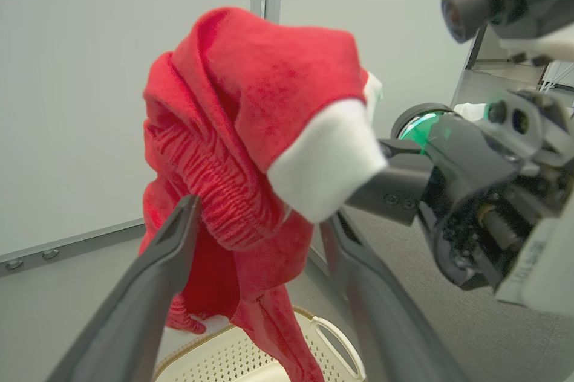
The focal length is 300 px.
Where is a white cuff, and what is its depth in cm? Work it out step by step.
Pixel: (332, 160)
Opposite edges: (303, 130), (356, 189)
Span in pixels = √((356 − 303)² + (189 − 130)²) = 79 px
True span ≈ 2.0 cm
Distance = focal length × true span ÷ span in pixels = 300 × 2.0 ÷ 79 = 7.6 cm
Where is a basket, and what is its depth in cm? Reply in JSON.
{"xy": [219, 379], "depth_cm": 51.4}
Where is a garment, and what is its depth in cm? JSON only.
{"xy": [259, 136], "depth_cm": 8.4}
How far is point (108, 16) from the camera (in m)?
0.58
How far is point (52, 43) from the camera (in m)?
0.56
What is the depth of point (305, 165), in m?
0.08
